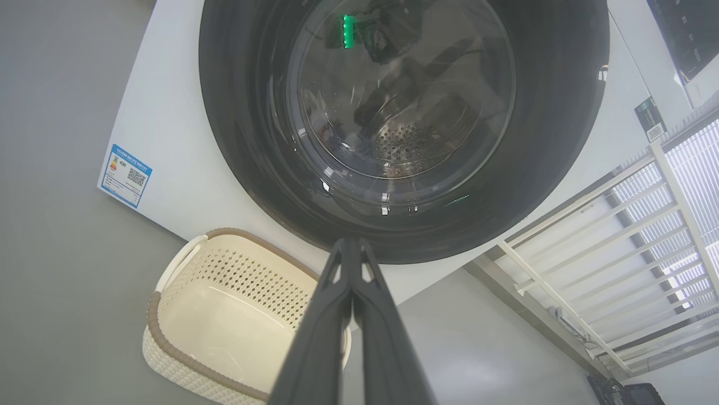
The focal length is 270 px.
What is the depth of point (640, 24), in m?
0.285
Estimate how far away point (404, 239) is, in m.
0.429
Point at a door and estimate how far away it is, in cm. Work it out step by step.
Location: (242, 140)
Opposite edges: (213, 132), (590, 132)
Apparent span = 590 − 213 = 377 px
True span ≈ 46.8 cm
Distance from the camera = focal length × true span ÷ apparent span = 270 × 46.8 ÷ 377 = 33.5 cm
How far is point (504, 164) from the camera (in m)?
0.364
